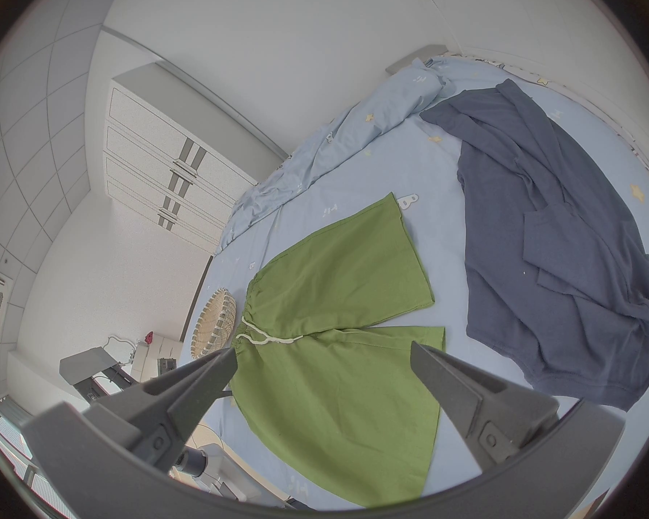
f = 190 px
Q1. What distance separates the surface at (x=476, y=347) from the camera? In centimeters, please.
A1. 17.5 cm

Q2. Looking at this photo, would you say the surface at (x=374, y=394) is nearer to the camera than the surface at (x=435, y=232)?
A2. Yes

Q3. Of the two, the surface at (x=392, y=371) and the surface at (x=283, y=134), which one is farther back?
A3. The surface at (x=283, y=134)

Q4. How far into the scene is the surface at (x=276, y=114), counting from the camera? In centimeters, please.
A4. 132.7 cm

